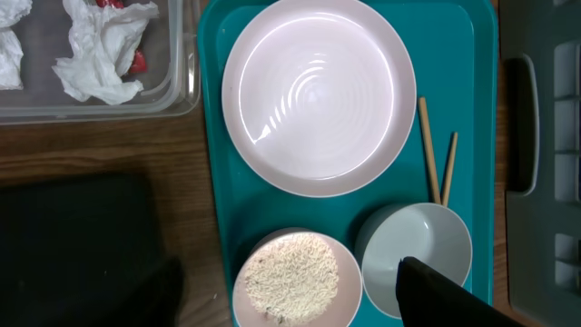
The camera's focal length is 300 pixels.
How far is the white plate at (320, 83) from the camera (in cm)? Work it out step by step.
Real span ≈ 18.7 cm
Edges: (222, 98), (415, 98)
Span in the image = 415 - 222 = 193 px
Distance = focal length × real span / span in the image = 300 × 18.7 / 193 = 29.1 cm
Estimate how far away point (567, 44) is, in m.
0.269
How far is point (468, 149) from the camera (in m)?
0.335
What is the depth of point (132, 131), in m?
0.266
